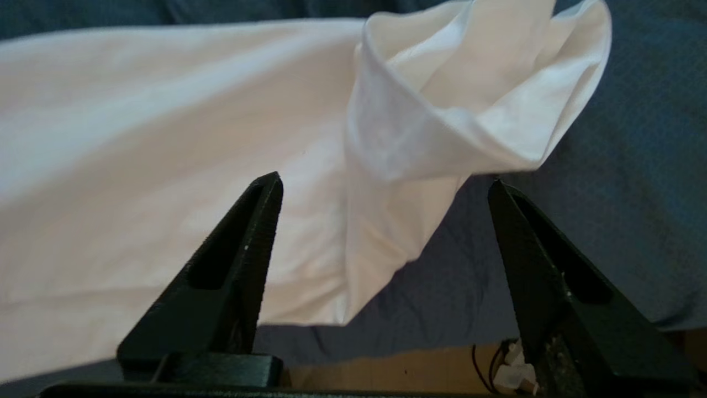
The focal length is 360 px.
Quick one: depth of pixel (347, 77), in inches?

8.5in.

